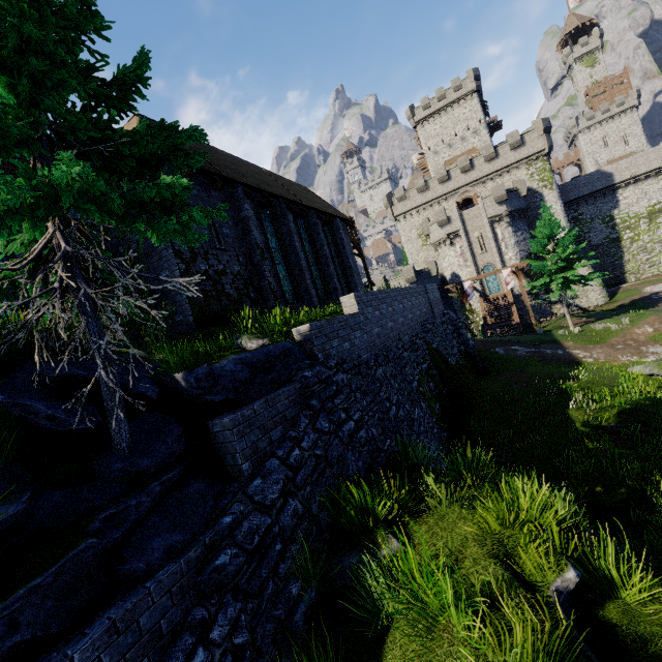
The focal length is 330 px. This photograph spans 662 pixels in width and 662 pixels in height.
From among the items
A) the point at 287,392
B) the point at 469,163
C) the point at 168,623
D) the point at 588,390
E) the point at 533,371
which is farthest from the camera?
the point at 469,163

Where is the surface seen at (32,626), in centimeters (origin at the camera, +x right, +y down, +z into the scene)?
(-261, 259, 290)

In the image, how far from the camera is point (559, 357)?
22.0 m

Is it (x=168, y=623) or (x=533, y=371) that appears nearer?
(x=168, y=623)

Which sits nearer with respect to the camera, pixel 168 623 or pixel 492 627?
pixel 492 627

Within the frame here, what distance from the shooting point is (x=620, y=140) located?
6875 cm

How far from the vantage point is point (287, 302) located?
14.6 m

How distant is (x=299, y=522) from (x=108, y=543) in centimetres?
263

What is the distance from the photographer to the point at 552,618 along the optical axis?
3.42 m

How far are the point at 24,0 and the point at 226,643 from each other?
7.49 metres

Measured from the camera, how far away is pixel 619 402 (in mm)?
13234

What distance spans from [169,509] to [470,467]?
5.10m

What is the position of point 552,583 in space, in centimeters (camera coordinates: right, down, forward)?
(251, 286, 375)

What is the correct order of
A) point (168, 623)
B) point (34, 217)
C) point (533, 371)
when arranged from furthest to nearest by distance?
1. point (533, 371)
2. point (34, 217)
3. point (168, 623)

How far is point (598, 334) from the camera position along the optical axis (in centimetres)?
2542

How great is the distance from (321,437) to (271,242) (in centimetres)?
1119

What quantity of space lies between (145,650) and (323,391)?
461 cm

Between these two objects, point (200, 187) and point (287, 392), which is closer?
point (287, 392)

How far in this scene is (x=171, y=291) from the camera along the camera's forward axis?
428 inches

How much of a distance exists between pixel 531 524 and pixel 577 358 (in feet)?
72.2

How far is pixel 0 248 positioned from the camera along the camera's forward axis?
5719 millimetres

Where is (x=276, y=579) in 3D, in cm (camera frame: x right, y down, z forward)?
(-76, 349, 465)

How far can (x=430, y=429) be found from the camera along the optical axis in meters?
11.3
